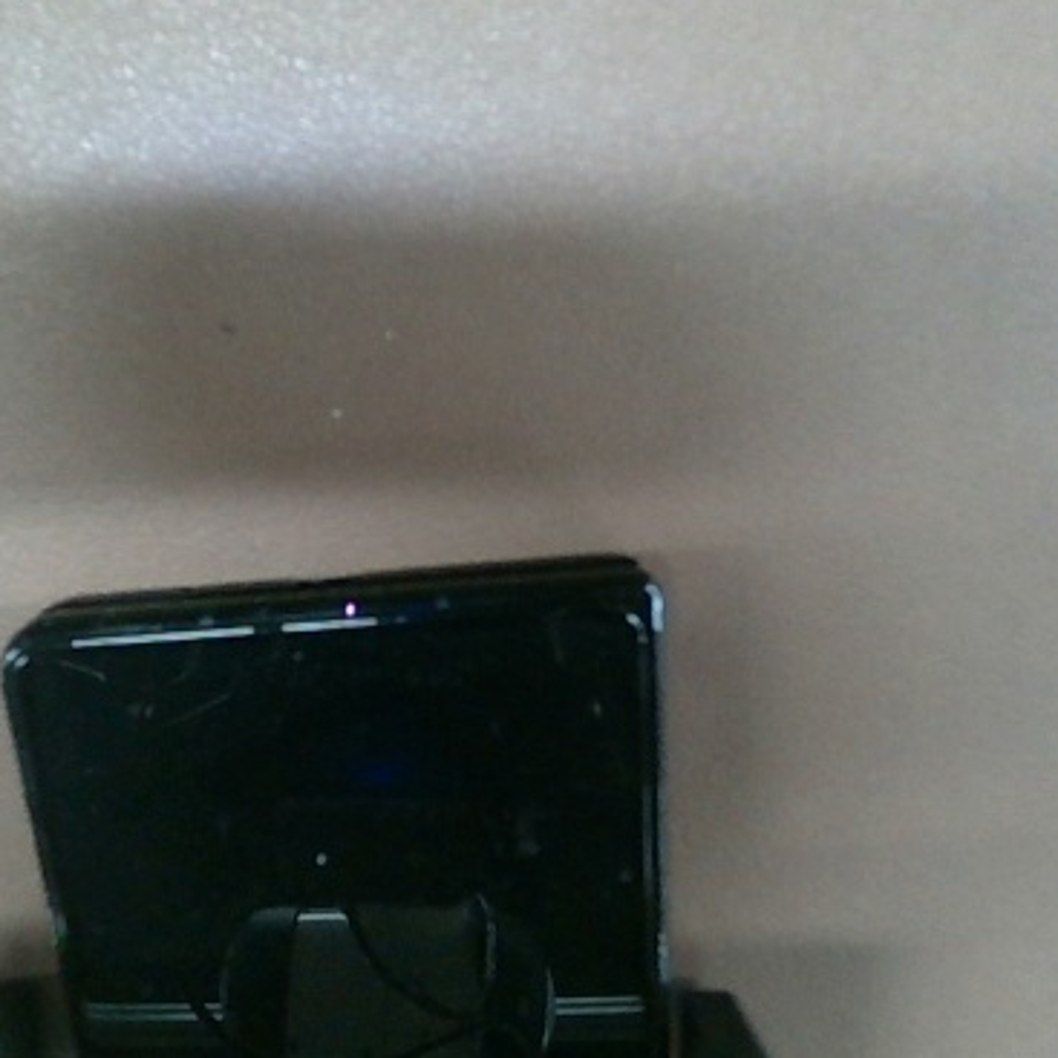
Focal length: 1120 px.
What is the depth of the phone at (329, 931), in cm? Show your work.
Real span ~ 7.0 cm
Opposite edges: (56, 935), (662, 927)
Span in pixels = sqrt((662 - 56)**2 + (935 - 927)**2) = 606 px
Distance = focal length * real span / span in pixels = 1120 * 7.0 / 606 = 12.9 cm
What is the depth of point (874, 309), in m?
0.119
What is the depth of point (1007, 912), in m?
0.143
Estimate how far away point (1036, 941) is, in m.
0.144
